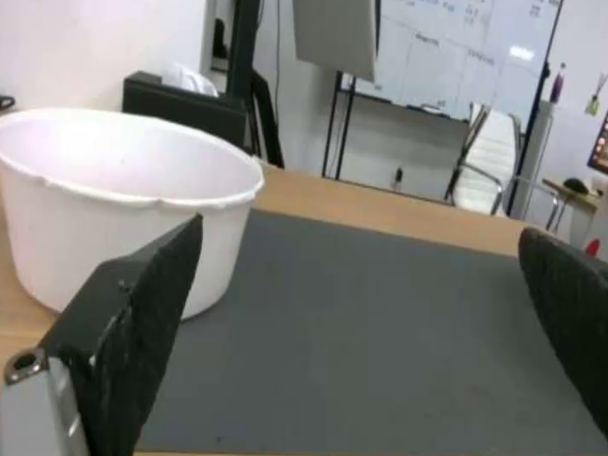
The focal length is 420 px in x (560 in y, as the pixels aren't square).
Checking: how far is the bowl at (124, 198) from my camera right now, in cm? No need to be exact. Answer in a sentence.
From the lens, the bowl at (124, 198) is about 29 centimetres away.
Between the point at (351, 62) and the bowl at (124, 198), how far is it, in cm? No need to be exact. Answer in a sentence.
Measured point to point, the bowl at (124, 198) and the point at (351, 62) are 171 centimetres apart.
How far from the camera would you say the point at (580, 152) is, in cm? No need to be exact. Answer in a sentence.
The distance from the camera to the point at (580, 152) is 324 centimetres.
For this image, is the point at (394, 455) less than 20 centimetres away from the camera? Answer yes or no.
No.
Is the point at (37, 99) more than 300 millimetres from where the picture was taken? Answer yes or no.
Yes.
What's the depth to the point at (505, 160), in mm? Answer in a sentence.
Measured from the camera, the point at (505, 160) is 2679 millimetres away.
